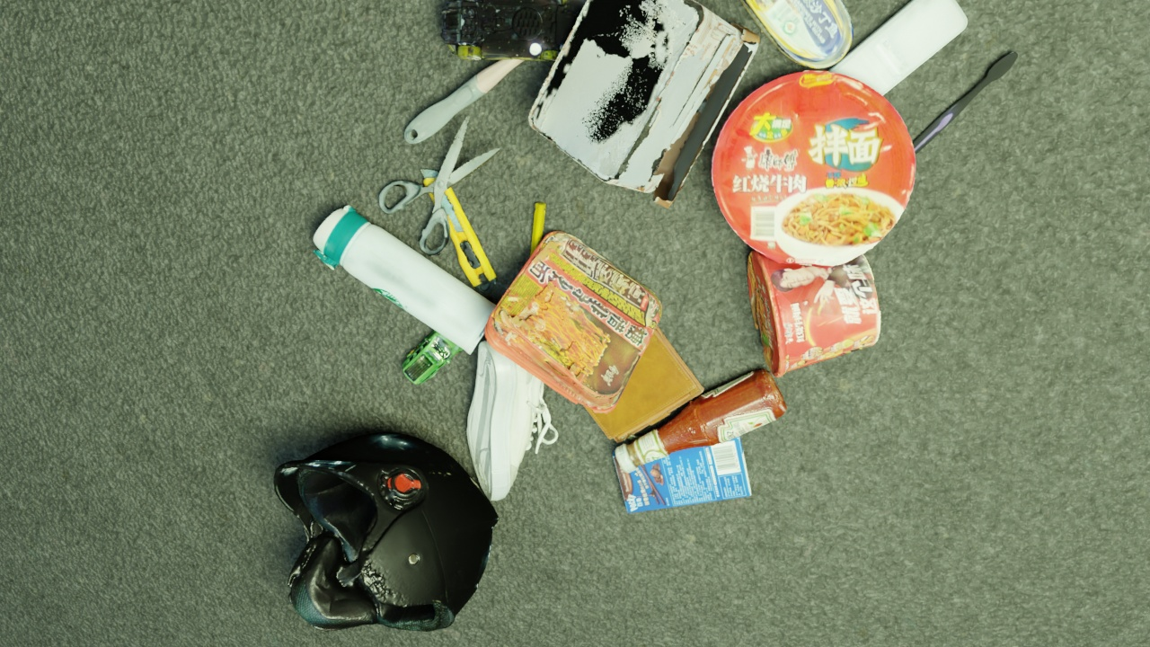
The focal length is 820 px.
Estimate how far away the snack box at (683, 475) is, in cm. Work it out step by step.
Edges: (622, 492), (746, 467)
Physical size across the line of sight ≈ 15.7 cm
Size in the image = sqrt((746 - 622)^2 + (492 - 467)^2) = 126 px
Depth = focal length * physical size / size in the image = 820 * 15.7 / 126 = 102.2 cm
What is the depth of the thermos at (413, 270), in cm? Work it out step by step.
Edges: (320, 223), (482, 333)
Physical size across the line of sight ≈ 22.9 cm
Size in the image = sqrt((482 - 320)^2 + (333 - 223)^2) = 196 px
Depth = focal length * physical size / size in the image = 820 * 22.9 / 196 = 95.8 cm
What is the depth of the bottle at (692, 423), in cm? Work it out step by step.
Edges: (616, 463), (778, 387)
Physical size across the line of sight ≈ 21.0 cm
Size in the image = sqrt((778 - 616)^2 + (463 - 387)^2) = 179 px
Depth = focal length * physical size / size in the image = 820 * 21.0 / 179 = 96.2 cm
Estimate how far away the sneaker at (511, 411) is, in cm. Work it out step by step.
Edges: (480, 342), (517, 472)
Physical size across the line of sight ≈ 16.4 cm
Size in the image = sqrt((517 - 480)^2 + (472 - 342)^2) = 135 px
Depth = focal length * physical size / size in the image = 820 * 16.4 / 135 = 99.6 cm
